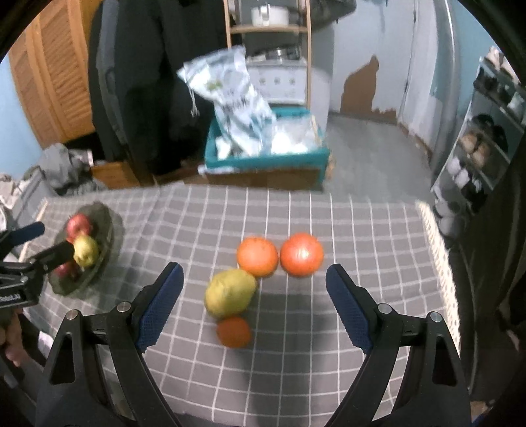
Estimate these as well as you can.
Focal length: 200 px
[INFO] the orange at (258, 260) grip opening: 6.3 cm
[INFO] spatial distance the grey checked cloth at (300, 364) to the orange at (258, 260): 16.3 cm
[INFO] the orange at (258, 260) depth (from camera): 27.6 cm
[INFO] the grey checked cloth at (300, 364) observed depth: 21.4 cm
